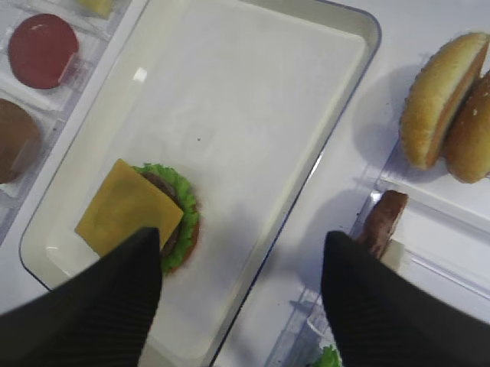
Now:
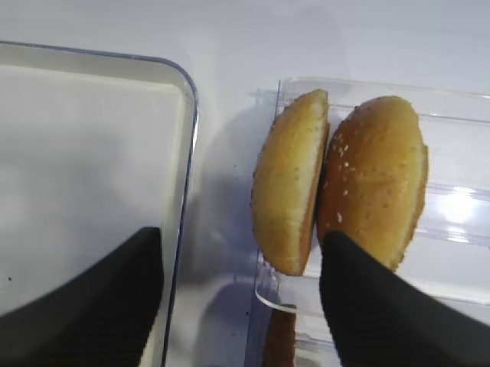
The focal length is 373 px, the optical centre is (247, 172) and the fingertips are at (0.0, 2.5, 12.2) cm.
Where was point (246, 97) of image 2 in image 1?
[415, 56]
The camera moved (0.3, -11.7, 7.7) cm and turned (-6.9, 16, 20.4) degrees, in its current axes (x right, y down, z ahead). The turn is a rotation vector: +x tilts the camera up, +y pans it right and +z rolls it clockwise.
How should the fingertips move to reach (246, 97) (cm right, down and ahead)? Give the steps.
In image 1: (415, 56)
Lens distortion: small
Without the rotation = (415, 56) rotated by (6.9, -16, -20.4) degrees = (252, -19)
Disparity in y = -19 − 97 = -116 px
Pixels from centre = -19 − 172 = -191 px
Depth = (focal length × move down − pixels from centre × move ahead) / disparity = (373 × (-11.7) − (-191) × 7.7) / (-116) = (-4364.1 − (-1470.7)) / (-116) = -2893.4 / (-116) = 24.9 cm
Right of the camera = (x − centre x) × depth / focal length = (246 − 247) × 24.9 / 373 = -0.1 cm
Down from the camera = (y − centre y) × depth / focal length = (97 − 172) × 24.9 / 373 = -5.0 cm
Offset = (right, down, depth) − fingertips = (-0.1, -5.0, 24.9) − (0.0, 2.5, 12.2) = (-0.1, -7.5, 12.7) cm
Would closing now pinch that exact spot? no
